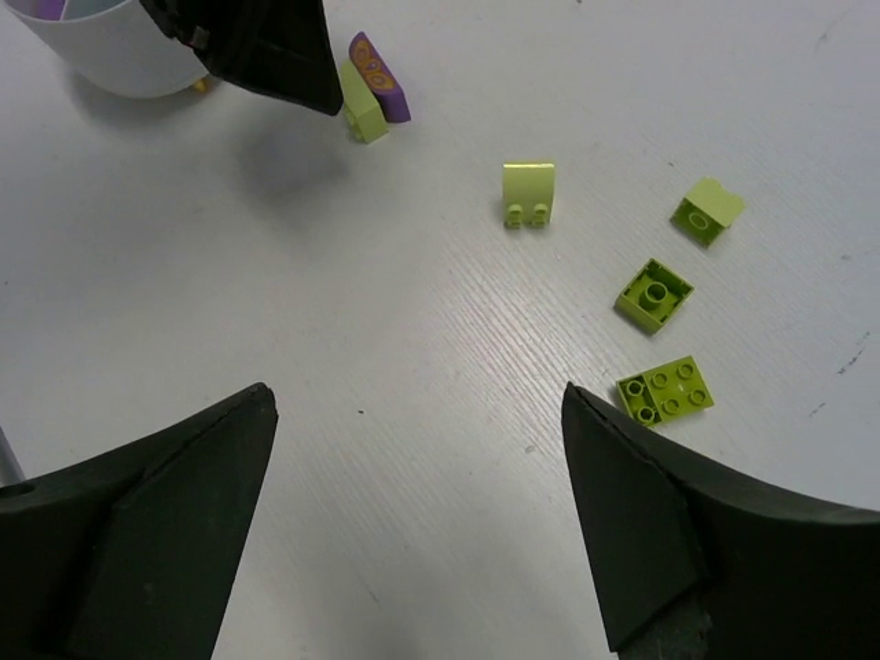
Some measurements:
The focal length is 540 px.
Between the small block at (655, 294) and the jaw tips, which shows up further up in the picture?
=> the small block at (655, 294)
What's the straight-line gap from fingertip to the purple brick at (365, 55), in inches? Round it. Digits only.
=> 13
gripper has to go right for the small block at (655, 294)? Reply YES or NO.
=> YES
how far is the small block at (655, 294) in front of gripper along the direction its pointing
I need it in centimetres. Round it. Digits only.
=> 15
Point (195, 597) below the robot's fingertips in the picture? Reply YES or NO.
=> YES
